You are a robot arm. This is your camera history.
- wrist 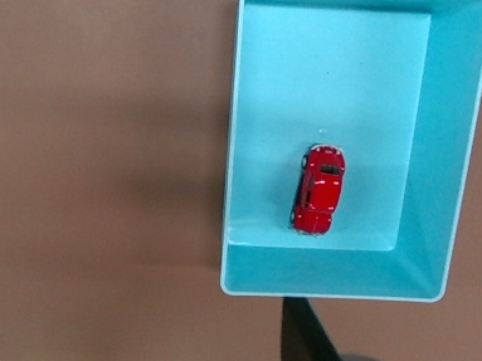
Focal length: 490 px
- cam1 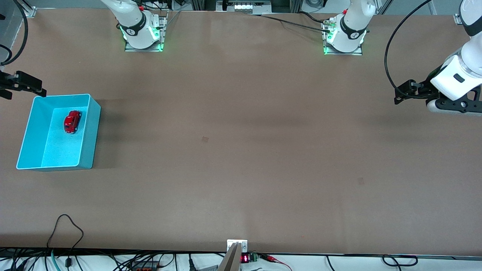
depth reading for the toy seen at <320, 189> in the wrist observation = 55 cm
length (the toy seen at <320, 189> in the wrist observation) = 11 cm
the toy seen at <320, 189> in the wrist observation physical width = 5 cm
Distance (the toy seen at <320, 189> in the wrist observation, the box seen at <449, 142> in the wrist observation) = 14 cm
